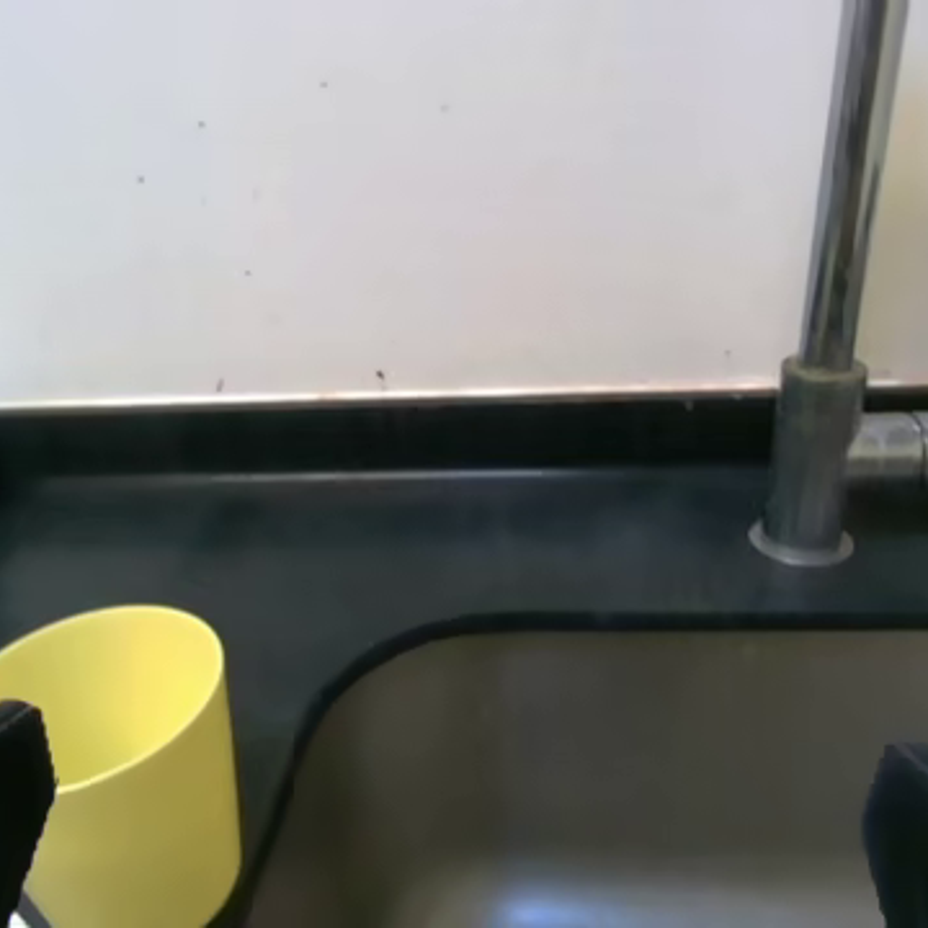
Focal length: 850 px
If a scanner read this picture from top to bottom, which of the faucet or the yellow cup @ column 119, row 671 would get scanned first?
=> The faucet
If the image were wrongly displayed as its mirror image, which way would one look from the yellow cup to find the faucet, left or right?
=> Left
Suppose the picture were reflected as in a mirror. Where would the faucet sit relative to the gripper, right or left?
=> Left
With the gripper at the image centre, which of its sides is more likely to bump the yellow cup, left or right?
=> Left
